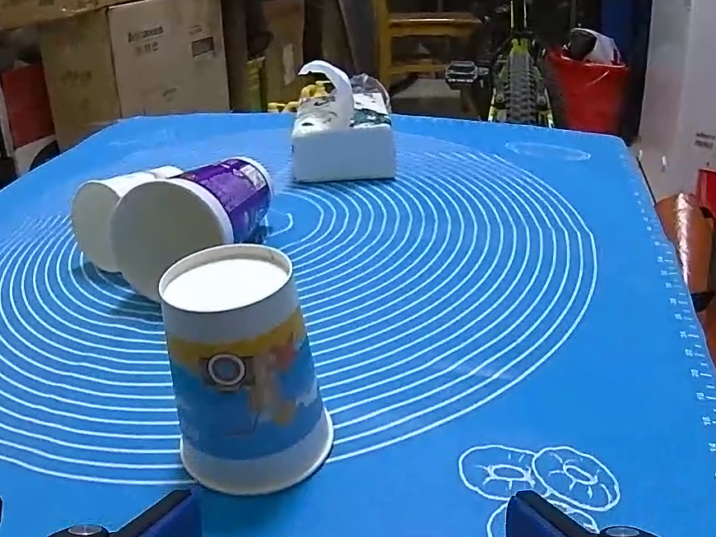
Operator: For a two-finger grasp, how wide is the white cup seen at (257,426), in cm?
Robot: Just about 5.5 centimetres.
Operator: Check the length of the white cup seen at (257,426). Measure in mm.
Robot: I make the white cup seen at (257,426) about 102 millimetres.
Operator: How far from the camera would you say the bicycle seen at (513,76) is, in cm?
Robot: It's roughly 89.0 centimetres from the lens.
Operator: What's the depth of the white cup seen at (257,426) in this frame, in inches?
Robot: Maybe 9.1 inches.
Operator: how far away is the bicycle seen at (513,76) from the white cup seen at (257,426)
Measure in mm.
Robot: I'd say 860 millimetres.
